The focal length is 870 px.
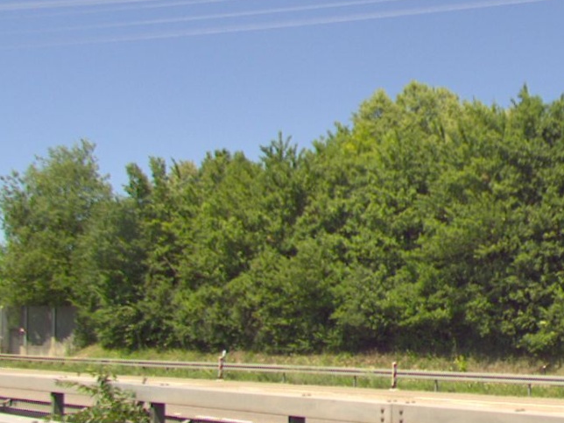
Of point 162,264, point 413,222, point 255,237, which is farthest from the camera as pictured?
point 162,264

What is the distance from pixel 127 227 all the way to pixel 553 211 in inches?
1039

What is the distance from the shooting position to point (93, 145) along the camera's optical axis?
211ft

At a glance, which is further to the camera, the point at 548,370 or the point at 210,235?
the point at 210,235

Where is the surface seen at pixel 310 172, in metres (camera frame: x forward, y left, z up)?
(48.78, -1.62, 2.00)

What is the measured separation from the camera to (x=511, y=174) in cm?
3675

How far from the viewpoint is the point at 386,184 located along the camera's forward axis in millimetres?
41553

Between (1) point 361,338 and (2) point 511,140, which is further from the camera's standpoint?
(1) point 361,338

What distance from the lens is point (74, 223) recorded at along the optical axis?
61268mm

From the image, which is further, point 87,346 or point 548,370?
point 87,346

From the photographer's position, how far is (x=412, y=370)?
38.0m

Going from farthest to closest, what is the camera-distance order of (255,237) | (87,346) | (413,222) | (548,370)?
(87,346)
(255,237)
(413,222)
(548,370)

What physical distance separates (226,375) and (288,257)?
10050 mm

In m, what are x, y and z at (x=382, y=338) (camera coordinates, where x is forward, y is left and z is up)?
(40.59, -4.69, -5.74)

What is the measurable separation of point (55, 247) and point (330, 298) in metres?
24.8

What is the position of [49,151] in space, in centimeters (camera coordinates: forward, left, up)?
(6333, 1528, 367)

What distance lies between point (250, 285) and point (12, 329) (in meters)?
25.3

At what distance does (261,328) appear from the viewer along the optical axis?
45.8 meters

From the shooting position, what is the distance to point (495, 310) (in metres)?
35.6

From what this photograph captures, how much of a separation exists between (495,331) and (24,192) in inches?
1456

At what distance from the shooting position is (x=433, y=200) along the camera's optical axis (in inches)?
1529

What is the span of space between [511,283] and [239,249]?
17.6 metres

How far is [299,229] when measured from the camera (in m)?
46.0
